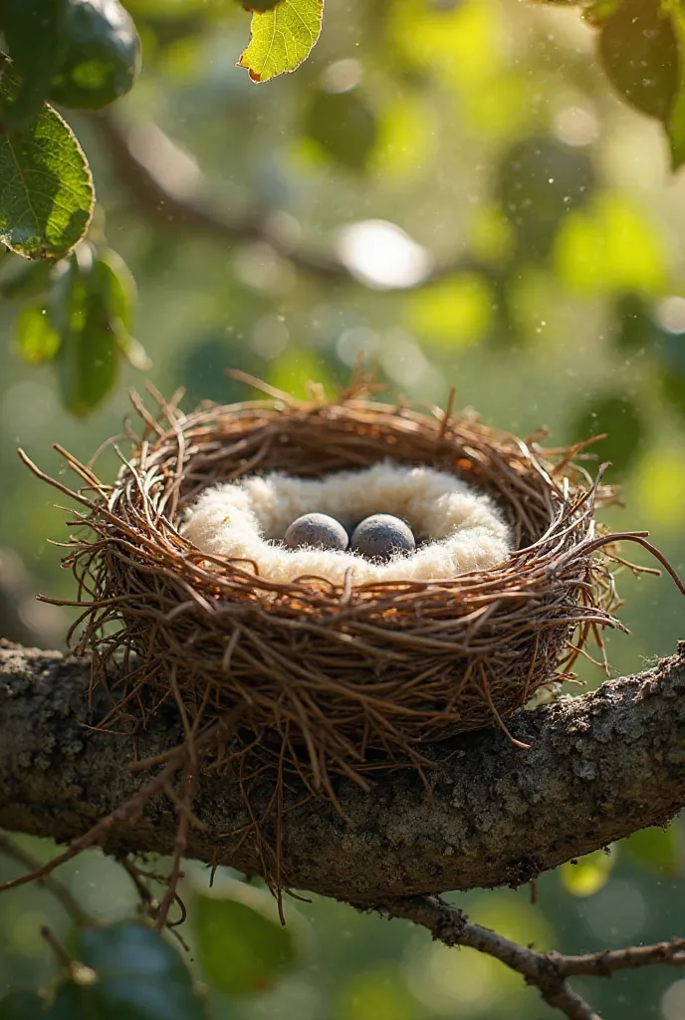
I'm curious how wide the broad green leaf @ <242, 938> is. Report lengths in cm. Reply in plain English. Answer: Something like 3.7 cm.
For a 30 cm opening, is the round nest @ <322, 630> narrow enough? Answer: Yep.
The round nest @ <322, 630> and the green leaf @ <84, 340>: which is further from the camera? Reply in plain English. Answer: The green leaf.
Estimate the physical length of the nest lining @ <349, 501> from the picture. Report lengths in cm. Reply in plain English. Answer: 9.9 cm, roughly.
